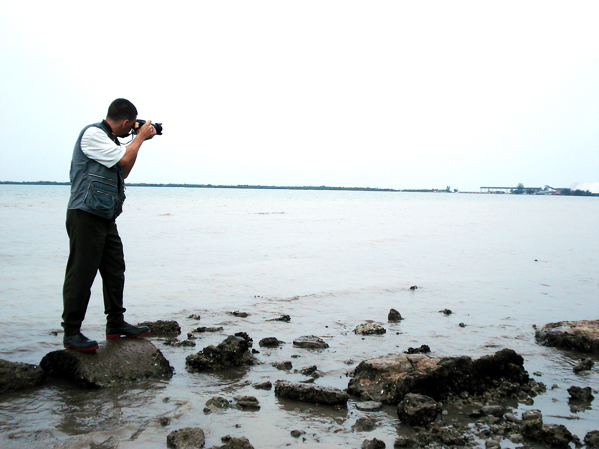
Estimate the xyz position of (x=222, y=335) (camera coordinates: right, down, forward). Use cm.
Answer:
(-95, 137, 564)

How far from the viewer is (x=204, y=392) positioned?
3.89m

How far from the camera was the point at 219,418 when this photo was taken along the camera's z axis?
3.38 m

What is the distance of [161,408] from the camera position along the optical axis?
11.6ft

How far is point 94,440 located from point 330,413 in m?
1.68

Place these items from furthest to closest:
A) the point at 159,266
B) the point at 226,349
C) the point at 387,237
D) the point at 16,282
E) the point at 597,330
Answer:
1. the point at 387,237
2. the point at 159,266
3. the point at 16,282
4. the point at 597,330
5. the point at 226,349

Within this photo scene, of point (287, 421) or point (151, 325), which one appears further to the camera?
point (151, 325)

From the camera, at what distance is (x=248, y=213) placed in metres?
36.5

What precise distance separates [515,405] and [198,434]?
2.56 m

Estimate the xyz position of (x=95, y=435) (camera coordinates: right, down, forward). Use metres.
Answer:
(-1.37, 1.42, 3.06)

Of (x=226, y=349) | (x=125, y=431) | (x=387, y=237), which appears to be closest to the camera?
(x=125, y=431)

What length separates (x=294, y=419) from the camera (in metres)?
3.40

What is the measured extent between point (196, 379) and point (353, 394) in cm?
144

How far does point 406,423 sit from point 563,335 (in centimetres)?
315

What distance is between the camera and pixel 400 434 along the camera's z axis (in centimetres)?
323

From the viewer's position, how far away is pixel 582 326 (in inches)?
222

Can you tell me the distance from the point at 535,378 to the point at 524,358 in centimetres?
61

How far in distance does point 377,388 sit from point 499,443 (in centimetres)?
105

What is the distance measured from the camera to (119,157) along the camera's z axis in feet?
13.1

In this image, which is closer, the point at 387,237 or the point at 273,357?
the point at 273,357

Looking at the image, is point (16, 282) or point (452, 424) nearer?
point (452, 424)

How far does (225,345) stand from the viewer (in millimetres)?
4598

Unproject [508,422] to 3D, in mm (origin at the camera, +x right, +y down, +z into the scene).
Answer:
(1578, 1492, 3422)
